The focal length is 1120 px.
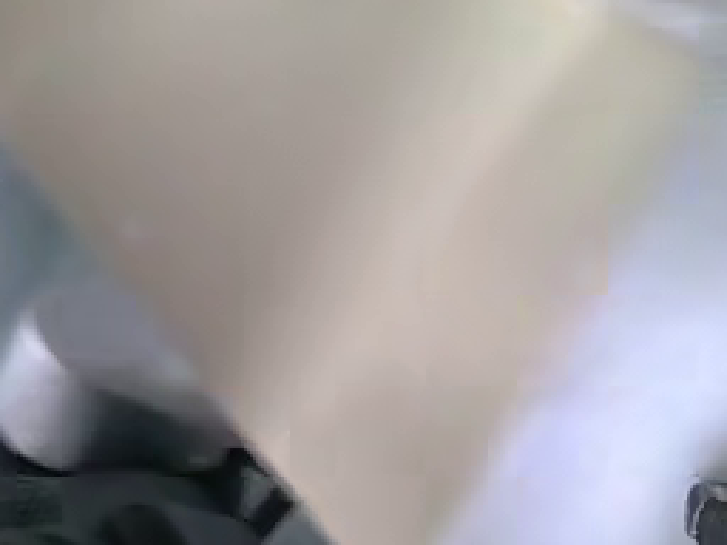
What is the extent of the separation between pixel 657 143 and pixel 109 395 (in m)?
0.261

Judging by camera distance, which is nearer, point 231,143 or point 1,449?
point 231,143

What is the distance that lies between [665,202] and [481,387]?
32mm

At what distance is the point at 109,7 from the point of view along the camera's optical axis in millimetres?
226

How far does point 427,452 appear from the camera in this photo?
0.151 m

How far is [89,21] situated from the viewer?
22.9cm

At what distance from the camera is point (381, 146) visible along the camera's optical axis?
173 mm

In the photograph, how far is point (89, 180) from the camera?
216mm

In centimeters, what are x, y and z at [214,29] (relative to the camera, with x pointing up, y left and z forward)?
(4.3, 2.7, 20.4)

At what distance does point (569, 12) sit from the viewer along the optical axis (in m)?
0.158

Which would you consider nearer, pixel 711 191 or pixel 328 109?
pixel 711 191

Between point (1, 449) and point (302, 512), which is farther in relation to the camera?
point (1, 449)

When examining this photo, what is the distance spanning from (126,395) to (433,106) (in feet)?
0.741

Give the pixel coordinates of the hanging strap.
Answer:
[674,432]

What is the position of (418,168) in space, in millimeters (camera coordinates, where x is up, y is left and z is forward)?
(15, -8, 167)

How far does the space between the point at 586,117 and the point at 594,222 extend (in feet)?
0.049

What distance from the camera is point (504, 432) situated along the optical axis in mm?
144

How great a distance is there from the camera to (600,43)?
153 mm
